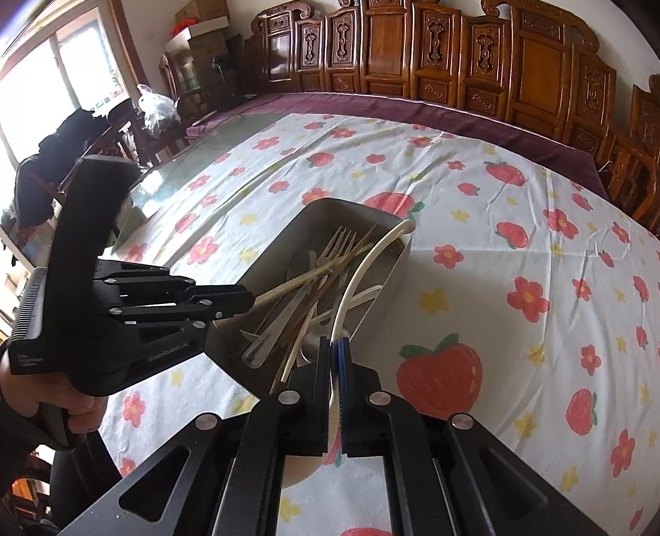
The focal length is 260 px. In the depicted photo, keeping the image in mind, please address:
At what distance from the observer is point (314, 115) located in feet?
2.09

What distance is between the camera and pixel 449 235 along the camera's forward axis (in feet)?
0.99

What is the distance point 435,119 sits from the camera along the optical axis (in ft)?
2.58

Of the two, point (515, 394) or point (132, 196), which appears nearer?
point (515, 394)

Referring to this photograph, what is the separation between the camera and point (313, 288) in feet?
0.86

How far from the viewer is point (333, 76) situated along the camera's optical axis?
1139 millimetres

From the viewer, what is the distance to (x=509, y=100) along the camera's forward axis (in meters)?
0.72

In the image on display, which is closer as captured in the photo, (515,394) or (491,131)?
(515,394)

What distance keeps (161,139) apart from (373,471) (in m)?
1.92

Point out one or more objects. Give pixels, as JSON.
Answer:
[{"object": "white rice spoon", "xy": [365, 266]}]

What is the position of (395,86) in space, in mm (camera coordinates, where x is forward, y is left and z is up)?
(998, -301, 856)

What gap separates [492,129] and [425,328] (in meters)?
0.88

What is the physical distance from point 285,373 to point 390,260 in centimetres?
16.3

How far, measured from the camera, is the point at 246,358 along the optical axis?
0.21m

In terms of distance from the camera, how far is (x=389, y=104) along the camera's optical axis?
36.54 inches

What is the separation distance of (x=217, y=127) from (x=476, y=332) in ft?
3.08

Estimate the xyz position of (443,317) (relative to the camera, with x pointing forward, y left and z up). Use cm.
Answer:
(23.7, -11.0, -4.8)

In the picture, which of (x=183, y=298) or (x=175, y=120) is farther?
(x=175, y=120)
